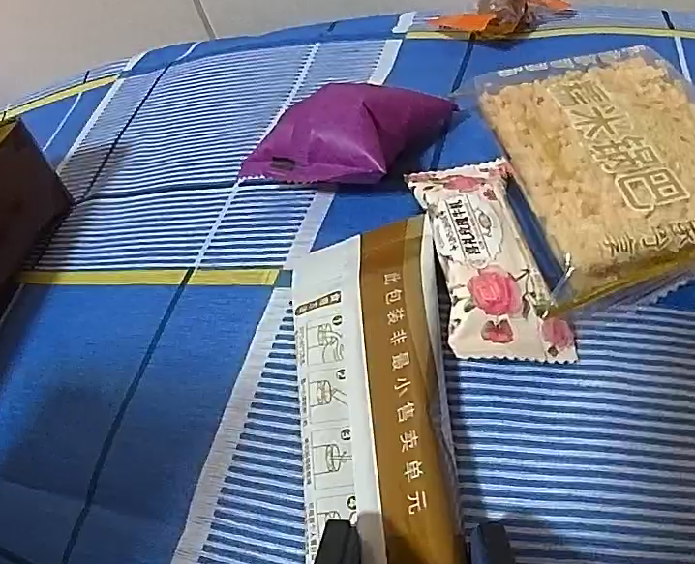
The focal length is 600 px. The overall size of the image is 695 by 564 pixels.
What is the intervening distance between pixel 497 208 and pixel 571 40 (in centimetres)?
13.3

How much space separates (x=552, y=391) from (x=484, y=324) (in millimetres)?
24

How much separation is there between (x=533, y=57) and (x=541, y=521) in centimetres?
20.0

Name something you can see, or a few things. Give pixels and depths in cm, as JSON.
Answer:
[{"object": "long sachet", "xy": [397, 478], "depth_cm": 12.5}]

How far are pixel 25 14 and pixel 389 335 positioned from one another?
424 millimetres

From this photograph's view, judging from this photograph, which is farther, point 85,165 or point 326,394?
point 85,165

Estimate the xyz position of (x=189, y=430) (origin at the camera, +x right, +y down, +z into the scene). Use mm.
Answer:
(-46, 41, 162)

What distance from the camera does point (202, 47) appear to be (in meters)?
0.334

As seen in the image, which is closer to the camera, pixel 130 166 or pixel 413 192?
pixel 413 192

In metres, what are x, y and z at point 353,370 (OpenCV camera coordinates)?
(0.002, 0.022, 0.148)

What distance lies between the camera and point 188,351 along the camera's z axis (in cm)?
18.2

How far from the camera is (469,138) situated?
0.210m

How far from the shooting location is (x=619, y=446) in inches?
4.80

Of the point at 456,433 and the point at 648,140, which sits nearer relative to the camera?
the point at 456,433

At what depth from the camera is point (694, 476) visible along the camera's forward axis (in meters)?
0.111

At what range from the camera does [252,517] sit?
0.138m

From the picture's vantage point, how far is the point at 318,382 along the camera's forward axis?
0.497ft

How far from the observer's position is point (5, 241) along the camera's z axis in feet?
0.748
